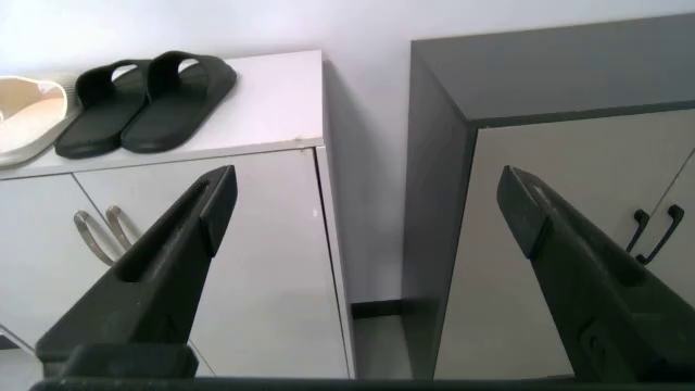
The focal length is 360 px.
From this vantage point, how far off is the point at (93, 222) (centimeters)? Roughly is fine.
49 centimeters
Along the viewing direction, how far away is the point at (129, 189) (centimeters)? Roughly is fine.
45 centimeters
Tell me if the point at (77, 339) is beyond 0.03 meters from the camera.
Yes
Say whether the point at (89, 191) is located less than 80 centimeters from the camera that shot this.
Yes
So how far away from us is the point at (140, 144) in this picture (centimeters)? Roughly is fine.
41 centimeters
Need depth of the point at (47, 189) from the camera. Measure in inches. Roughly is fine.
17 inches
